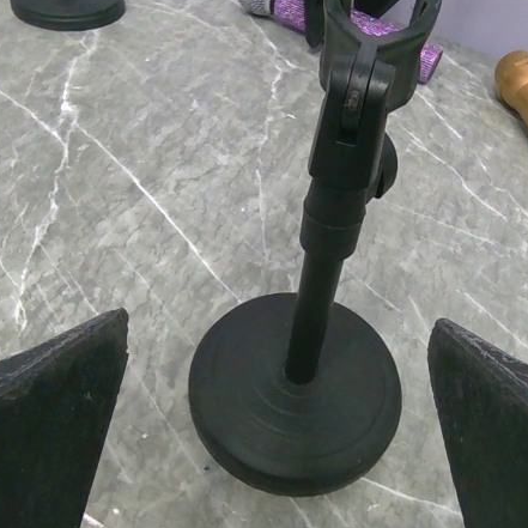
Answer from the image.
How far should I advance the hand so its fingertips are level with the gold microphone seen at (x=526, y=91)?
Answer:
roughly 0.352 m
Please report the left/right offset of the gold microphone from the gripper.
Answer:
right by 0.216 m
